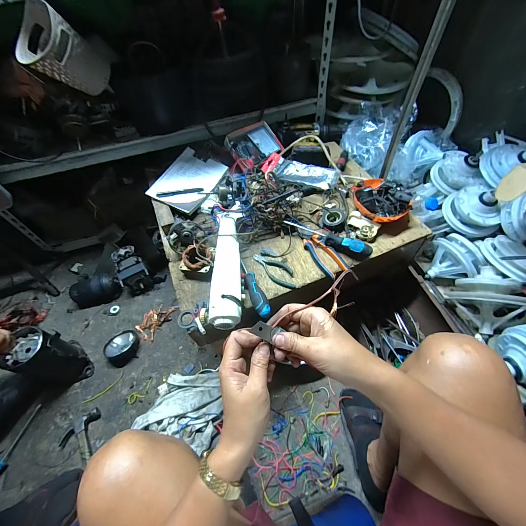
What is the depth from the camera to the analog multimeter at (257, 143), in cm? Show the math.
Edge pixels: (231, 156), (273, 131)
Actual size across the line of sight ~ 15.5 cm
Size in the image = sqrt((273 - 231)**2 + (156 - 131)**2) = 49 px
Focal length ~ 260 px
Depth = focal length * actual size / size in the image = 260 * 15.5 / 49 = 82.2 cm
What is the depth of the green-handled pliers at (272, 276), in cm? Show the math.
Edge pixels: (254, 259), (295, 284)
Actual size across the line of sight ~ 11.5 cm
Size in the image = sqrt((295 - 254)**2 + (284 - 259)**2) = 48 px
Depth = focal length * actual size / size in the image = 260 * 11.5 / 48 = 62.3 cm
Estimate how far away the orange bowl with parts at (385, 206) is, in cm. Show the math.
Edge pixels: (353, 204), (411, 204)
Actual size across the line of sight ~ 15.1 cm
Size in the image = 411 - 353 = 58 px
Depth = focal length * actual size / size in the image = 260 * 15.1 / 58 = 67.7 cm
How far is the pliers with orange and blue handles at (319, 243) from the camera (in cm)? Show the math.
Edge pixels: (305, 227), (342, 271)
Actual size across the line of sight ~ 14.2 cm
Size in the image = sqrt((342 - 305)**2 + (271 - 227)**2) = 57 px
Depth = focal length * actual size / size in the image = 260 * 14.2 / 57 = 64.8 cm
